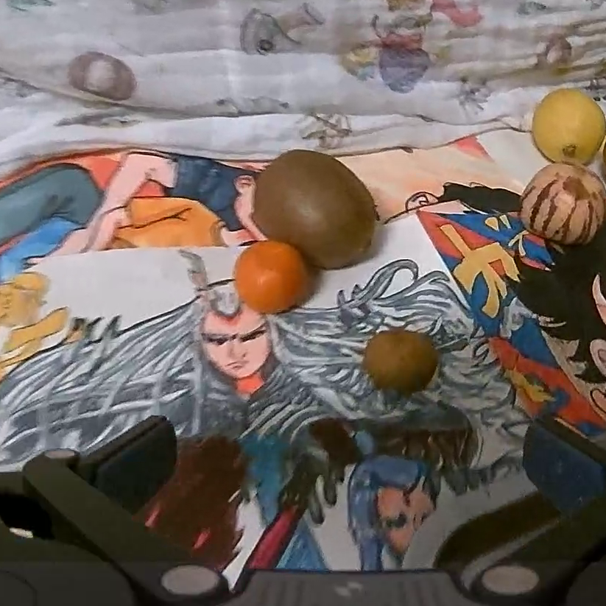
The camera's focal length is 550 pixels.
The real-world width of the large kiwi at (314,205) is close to 0.064 m.
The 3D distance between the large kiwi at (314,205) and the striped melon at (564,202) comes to 0.140 m.
